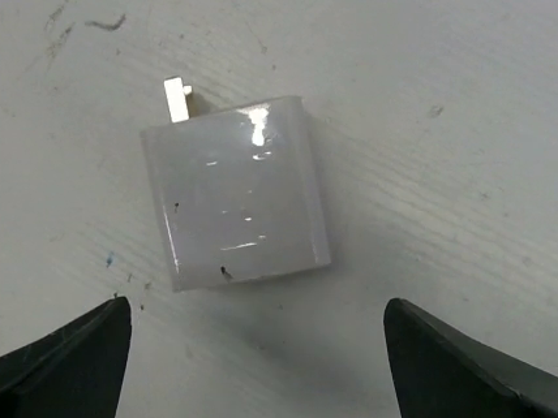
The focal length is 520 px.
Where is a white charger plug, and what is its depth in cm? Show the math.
Pixel: (232, 171)
Edges: (221, 110), (250, 280)
Span in pixels = sqrt((250 - 221)^2 + (280 - 110)^2) = 172 px
Physical span: about 5.5 cm
Depth = focal length * physical span / span in pixels = 520 * 5.5 / 172 = 16.6 cm
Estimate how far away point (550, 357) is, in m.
0.185
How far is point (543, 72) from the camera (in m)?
0.175
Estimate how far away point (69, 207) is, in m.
0.201
